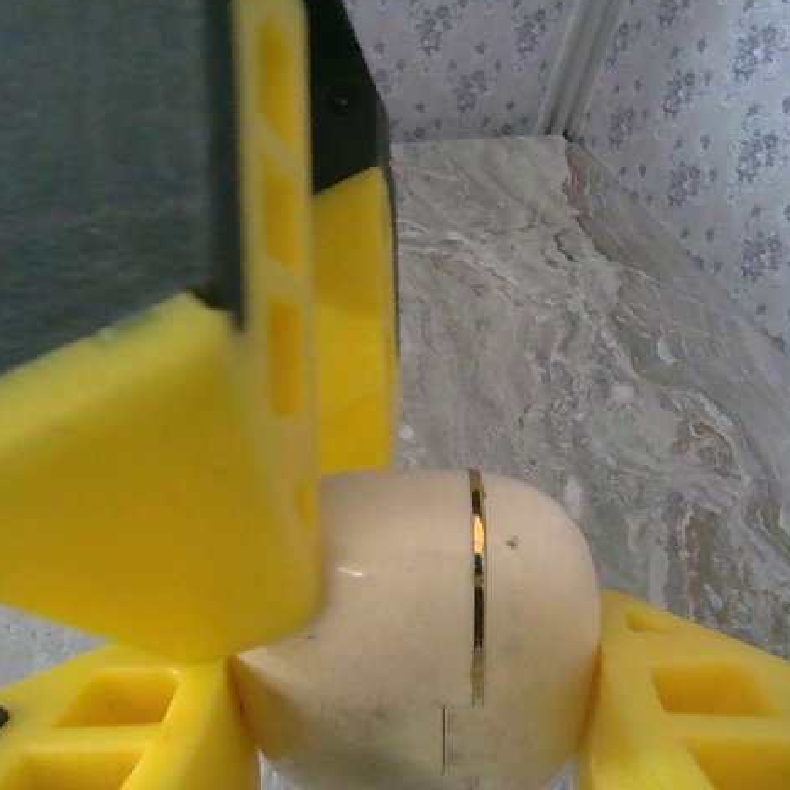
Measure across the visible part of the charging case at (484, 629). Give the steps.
True size ≈ 3.1 cm
Edges: (307, 629), (599, 629)
Size in the image = 599 - 307 = 292 px
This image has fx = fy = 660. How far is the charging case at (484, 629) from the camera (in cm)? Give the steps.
Distance from the camera = focal length × true size / size in the image = 660 × 3.1 / 292 = 7.0 cm
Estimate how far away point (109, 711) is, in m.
0.068
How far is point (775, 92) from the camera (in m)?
0.552
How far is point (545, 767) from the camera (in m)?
0.077
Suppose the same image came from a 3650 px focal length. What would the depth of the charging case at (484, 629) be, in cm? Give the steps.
Distance from the camera = focal length × true size / size in the image = 3650 × 3.1 / 292 = 38.8 cm
